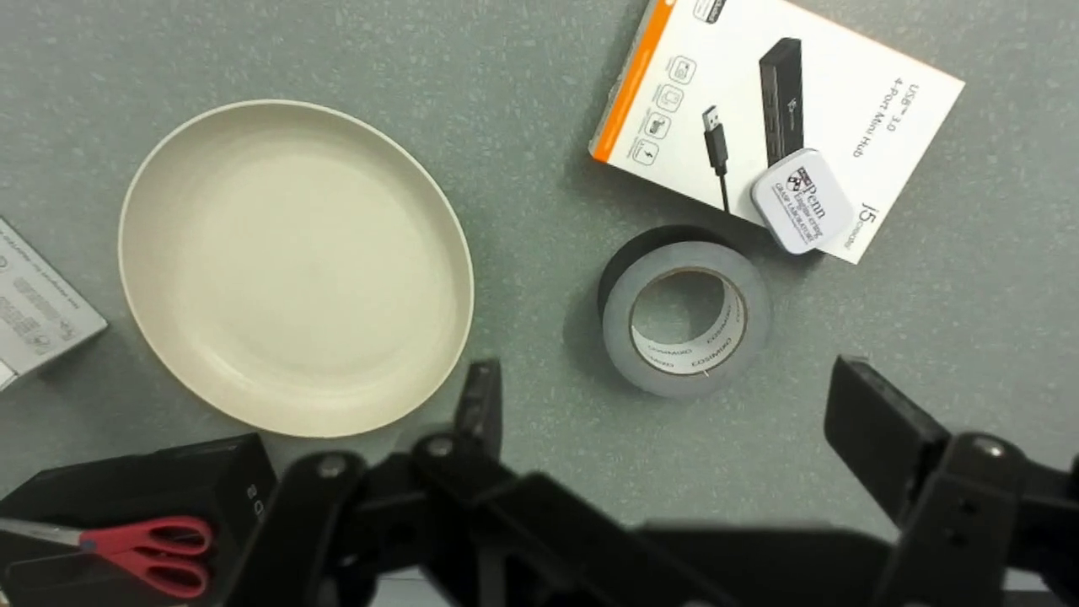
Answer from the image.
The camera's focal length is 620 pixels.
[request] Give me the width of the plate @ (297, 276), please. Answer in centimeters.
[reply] Probably around 25.2 centimeters.
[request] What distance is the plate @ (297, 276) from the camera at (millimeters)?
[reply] The plate @ (297, 276) sits about 467 millimeters away.
